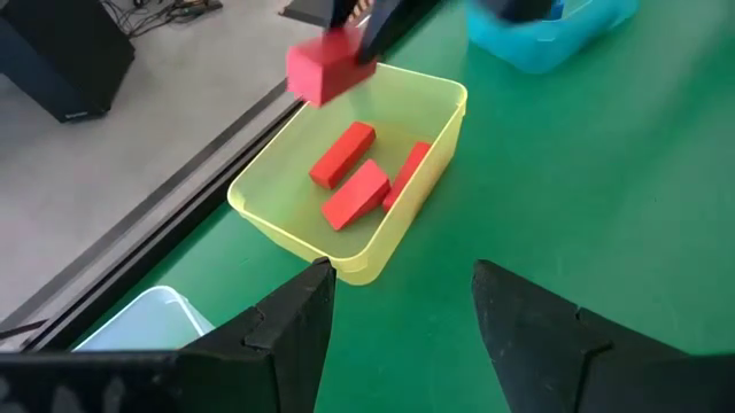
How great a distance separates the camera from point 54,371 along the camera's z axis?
35 millimetres

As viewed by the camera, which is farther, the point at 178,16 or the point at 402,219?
the point at 178,16

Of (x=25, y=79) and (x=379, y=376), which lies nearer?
(x=379, y=376)

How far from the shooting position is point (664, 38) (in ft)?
1.283

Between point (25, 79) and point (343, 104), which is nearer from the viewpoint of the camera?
point (343, 104)

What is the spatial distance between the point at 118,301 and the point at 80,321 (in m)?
0.030

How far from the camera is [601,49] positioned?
0.397 meters

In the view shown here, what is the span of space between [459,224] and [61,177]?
83.17 inches

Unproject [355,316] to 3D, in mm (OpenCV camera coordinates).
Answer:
(-12, 81, 284)

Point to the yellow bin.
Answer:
[287,234]

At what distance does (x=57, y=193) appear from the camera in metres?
1.690

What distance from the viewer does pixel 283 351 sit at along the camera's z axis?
63mm

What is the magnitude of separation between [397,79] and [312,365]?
29.9cm

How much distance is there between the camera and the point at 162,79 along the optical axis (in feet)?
6.722

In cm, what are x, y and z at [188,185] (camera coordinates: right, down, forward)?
(-77.4, -10.5, 157.6)

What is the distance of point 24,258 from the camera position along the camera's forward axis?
1508mm

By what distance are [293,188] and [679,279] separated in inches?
12.24

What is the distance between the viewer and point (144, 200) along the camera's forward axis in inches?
62.04
